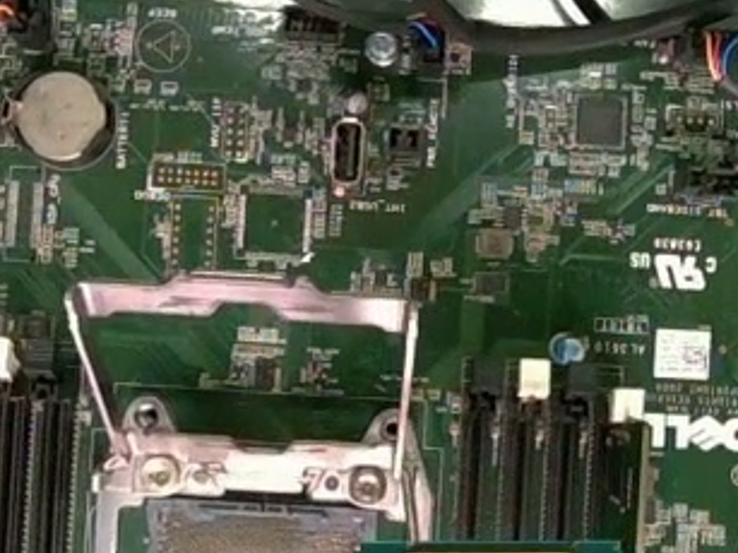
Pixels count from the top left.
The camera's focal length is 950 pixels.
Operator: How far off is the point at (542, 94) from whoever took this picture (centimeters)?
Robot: 22.2
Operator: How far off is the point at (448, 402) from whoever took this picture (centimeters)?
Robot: 21.8
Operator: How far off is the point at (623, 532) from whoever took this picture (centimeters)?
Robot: 21.4
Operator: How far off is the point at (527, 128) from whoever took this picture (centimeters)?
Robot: 22.2
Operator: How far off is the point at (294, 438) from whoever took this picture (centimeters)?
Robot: 21.8
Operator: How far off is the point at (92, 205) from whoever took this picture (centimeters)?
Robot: 22.2
